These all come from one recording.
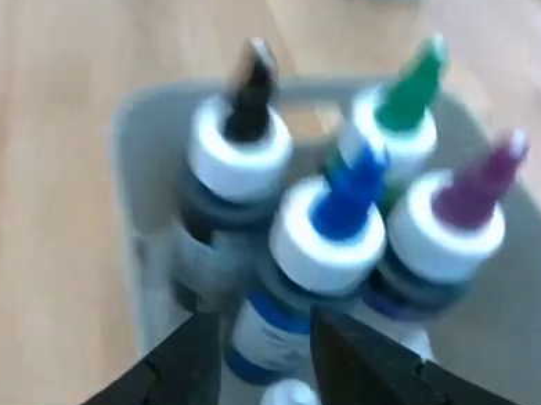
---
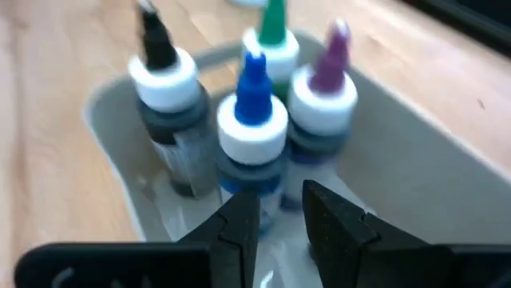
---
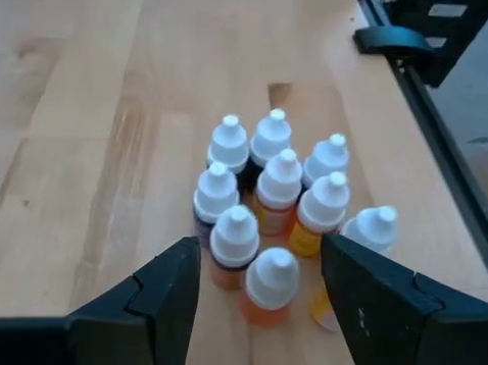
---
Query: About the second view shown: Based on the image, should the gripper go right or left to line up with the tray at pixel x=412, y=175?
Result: right
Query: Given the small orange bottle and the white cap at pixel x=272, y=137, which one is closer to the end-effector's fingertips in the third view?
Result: small orange bottle
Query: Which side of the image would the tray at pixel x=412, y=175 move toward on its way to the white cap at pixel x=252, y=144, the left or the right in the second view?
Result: left
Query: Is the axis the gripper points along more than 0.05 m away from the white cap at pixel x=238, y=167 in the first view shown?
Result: Nope
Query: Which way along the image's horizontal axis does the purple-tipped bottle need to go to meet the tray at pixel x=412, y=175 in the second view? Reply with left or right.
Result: right
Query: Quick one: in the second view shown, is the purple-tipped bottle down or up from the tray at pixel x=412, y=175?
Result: up
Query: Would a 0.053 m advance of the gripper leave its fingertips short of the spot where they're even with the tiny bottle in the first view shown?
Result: Nope
